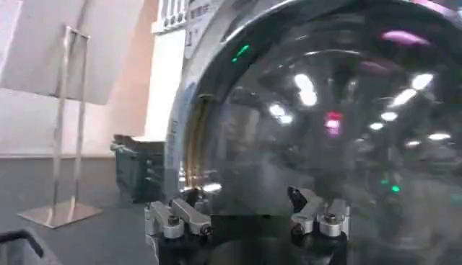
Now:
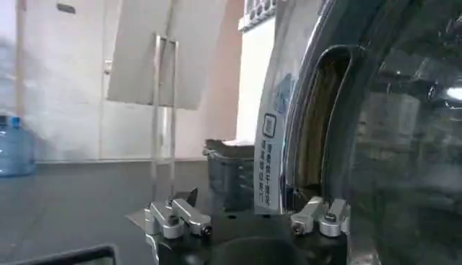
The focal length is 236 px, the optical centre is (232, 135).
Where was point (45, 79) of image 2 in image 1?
out of view
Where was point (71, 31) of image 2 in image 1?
out of view
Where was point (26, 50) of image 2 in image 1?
out of view
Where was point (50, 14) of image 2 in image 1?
out of view
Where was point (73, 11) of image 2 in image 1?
out of view
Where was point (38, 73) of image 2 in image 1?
out of view
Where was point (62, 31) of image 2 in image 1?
out of view
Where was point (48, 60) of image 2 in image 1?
out of view
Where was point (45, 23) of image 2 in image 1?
out of view
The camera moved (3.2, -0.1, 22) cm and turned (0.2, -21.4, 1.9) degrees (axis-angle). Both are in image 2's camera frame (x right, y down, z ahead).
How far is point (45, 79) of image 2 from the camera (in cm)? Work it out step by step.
In image 1: out of view, so can't triangulate
Depth by eye ≈ 250.9 cm
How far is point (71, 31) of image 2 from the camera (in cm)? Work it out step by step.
In image 1: out of view, so can't triangulate
Depth by eye ≈ 258.4 cm
